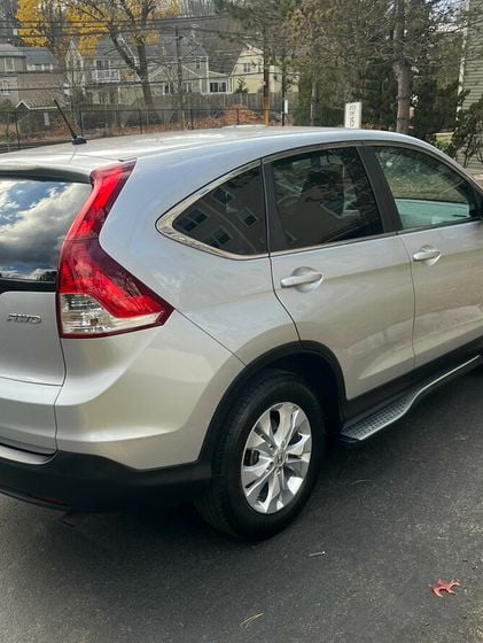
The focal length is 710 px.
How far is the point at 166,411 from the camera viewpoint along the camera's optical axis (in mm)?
2643

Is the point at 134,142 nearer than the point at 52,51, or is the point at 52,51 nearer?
the point at 134,142

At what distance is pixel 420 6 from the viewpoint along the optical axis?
17.2 meters

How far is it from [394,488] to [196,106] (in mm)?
53792

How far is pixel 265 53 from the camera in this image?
104 ft

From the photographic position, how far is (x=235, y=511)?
3004 mm

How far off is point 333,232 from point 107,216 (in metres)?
1.27

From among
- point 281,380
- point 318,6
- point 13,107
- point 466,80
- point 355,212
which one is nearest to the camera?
point 281,380

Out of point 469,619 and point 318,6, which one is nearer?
point 469,619

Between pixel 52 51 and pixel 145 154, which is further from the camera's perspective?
pixel 52 51

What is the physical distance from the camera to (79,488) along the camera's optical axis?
2.58 meters

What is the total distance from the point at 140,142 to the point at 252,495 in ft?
5.57

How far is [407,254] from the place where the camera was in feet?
12.6

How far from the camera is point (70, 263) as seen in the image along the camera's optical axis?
8.33 ft

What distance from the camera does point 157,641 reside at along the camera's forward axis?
262 cm

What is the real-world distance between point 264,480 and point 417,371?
133cm

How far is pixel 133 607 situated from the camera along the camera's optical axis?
281cm

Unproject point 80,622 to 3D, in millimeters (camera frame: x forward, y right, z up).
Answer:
(2730, -638, -1196)

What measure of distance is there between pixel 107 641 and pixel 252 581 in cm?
67

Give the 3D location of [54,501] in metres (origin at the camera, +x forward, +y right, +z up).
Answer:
(2.65, -0.71, -0.69)

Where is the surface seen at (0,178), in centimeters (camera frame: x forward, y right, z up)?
(299, -102, 60)

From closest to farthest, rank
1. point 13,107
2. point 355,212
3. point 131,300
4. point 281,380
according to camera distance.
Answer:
point 131,300, point 281,380, point 355,212, point 13,107

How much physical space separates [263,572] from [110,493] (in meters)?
0.85
